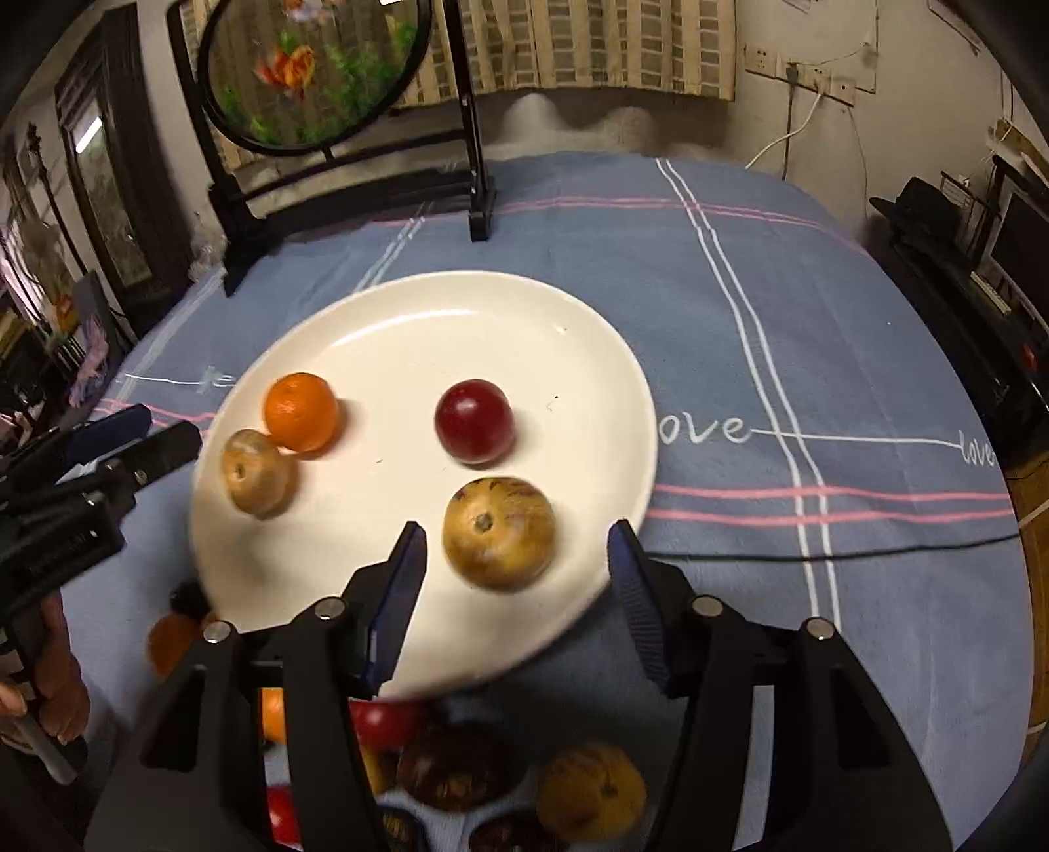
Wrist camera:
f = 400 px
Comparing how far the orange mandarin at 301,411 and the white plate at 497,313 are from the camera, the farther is the white plate.
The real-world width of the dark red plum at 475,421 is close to 4cm.
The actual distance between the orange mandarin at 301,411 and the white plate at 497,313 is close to 13cm.
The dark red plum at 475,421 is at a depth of 18cm.
